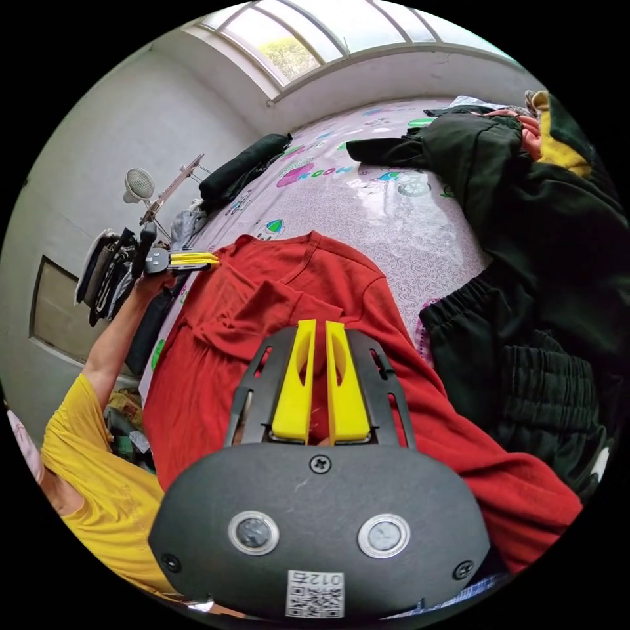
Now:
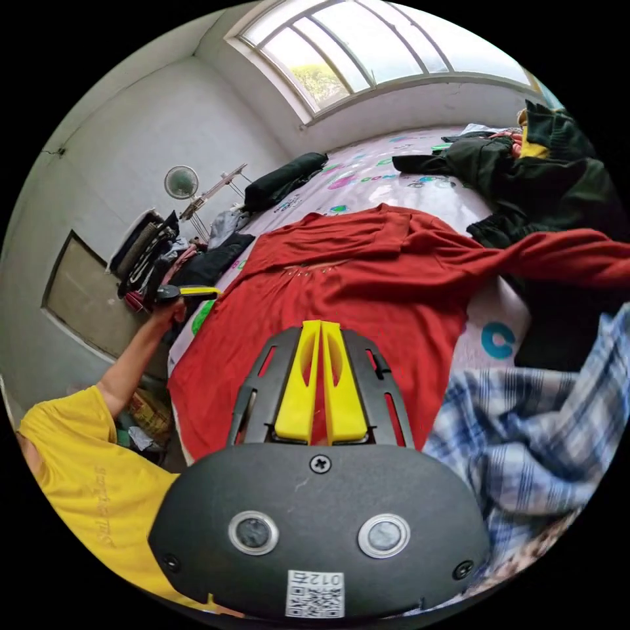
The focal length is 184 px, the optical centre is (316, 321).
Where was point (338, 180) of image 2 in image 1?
[291, 171]
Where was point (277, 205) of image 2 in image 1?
[230, 204]
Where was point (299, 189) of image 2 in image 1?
[253, 183]
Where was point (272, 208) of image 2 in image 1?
[225, 207]
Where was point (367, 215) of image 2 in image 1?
[295, 248]
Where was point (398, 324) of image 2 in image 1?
hidden
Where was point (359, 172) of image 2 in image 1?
[316, 160]
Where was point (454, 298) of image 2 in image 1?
hidden
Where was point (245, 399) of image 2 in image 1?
on the gripper
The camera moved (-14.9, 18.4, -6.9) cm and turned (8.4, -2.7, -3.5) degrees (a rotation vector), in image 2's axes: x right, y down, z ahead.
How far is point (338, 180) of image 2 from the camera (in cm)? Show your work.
Match in image 1: (291, 171)
Lens distortion: too large to triangulate
Depth by eye ≈ 75.2 cm
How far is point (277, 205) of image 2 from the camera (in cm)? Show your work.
Match in image 1: (230, 204)
Lens distortion: too large to triangulate
Depth by eye ≈ 101.4 cm
